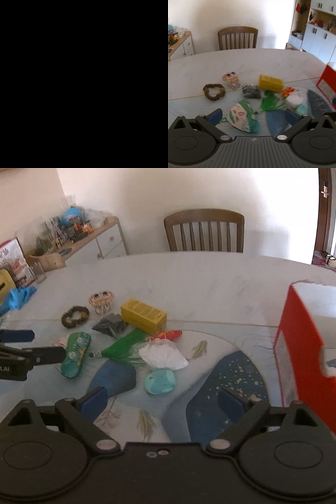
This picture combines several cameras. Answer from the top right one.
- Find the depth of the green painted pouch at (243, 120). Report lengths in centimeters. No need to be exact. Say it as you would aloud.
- Eighteen centimetres.
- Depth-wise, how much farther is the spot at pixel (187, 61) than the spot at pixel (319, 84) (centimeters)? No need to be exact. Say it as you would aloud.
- Nine centimetres.
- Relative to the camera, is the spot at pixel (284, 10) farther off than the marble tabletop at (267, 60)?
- Yes.
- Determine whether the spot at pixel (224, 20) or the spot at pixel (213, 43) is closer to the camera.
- The spot at pixel (224, 20).
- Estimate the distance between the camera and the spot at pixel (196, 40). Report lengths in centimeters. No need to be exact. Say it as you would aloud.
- Ninety-two centimetres.
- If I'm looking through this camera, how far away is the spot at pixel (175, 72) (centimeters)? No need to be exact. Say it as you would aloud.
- Thirty-four centimetres.
